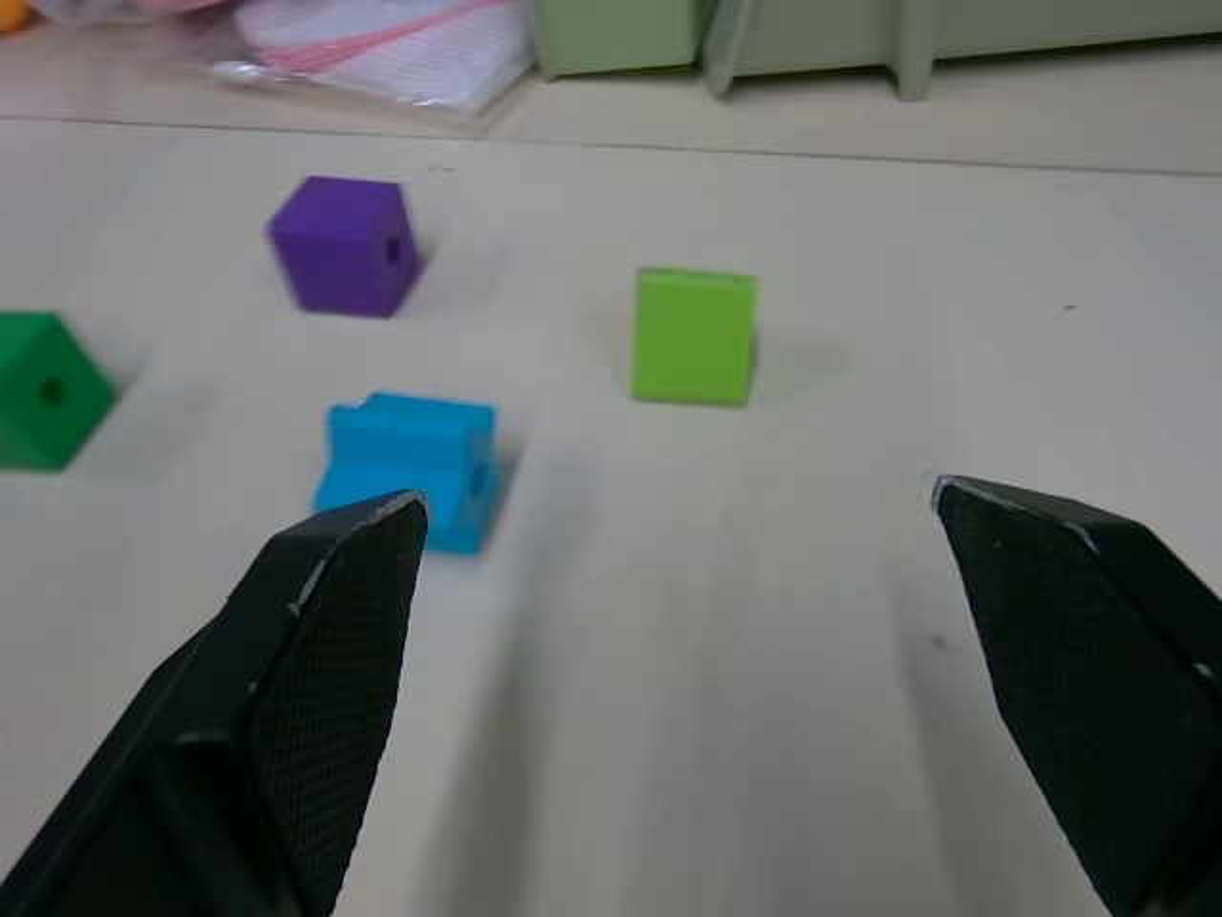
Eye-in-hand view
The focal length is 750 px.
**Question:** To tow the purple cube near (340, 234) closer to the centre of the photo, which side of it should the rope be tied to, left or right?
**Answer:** right

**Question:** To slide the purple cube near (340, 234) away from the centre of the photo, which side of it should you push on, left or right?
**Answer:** right

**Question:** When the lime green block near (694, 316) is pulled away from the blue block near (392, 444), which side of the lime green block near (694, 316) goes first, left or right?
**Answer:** right

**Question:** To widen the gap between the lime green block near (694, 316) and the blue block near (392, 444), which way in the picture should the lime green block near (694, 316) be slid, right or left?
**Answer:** right

